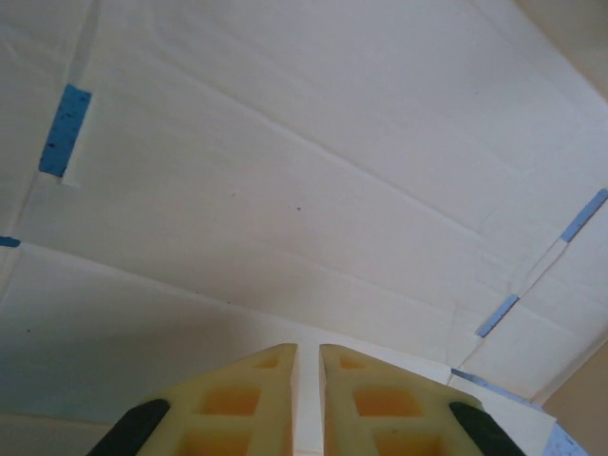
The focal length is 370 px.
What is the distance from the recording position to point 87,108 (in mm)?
75

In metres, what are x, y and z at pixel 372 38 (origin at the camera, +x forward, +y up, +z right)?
(0.087, 0.045, 0.016)

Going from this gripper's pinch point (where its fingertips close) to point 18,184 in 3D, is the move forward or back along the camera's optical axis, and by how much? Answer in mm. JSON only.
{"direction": "back", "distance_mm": 18}

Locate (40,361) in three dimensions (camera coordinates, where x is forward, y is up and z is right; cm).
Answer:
(9.2, -3.4, -6.6)

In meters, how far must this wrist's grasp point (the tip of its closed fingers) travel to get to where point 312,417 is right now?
0.043

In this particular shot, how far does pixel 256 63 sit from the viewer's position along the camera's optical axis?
81 millimetres

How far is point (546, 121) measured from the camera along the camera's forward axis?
111 millimetres

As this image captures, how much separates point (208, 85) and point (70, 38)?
2.6cm

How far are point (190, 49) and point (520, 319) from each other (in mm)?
145

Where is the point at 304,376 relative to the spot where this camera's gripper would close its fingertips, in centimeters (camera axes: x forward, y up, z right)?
(2.3, -1.3, -0.1)

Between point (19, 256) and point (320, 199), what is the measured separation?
2.76 inches

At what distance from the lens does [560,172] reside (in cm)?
12.0

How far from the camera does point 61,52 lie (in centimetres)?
7.0

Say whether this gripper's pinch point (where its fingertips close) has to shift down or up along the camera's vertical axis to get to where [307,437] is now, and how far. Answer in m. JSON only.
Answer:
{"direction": "down", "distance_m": 0.038}

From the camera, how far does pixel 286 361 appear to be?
0.079 m

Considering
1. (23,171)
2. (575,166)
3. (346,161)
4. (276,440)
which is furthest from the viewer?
(575,166)

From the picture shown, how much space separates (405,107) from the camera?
95 mm

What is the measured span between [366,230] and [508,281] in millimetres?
65

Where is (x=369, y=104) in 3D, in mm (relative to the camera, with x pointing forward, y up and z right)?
(92, 31, 16)

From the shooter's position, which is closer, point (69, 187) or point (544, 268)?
point (69, 187)

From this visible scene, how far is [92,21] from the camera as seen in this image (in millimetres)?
70

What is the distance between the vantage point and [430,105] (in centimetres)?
9.7

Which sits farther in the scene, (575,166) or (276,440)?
(575,166)

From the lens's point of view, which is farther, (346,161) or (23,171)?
(346,161)

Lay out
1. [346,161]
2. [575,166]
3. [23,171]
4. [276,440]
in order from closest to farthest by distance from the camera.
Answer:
[276,440]
[23,171]
[346,161]
[575,166]

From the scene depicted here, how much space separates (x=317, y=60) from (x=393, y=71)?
0.020 meters

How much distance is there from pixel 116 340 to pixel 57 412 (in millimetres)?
25
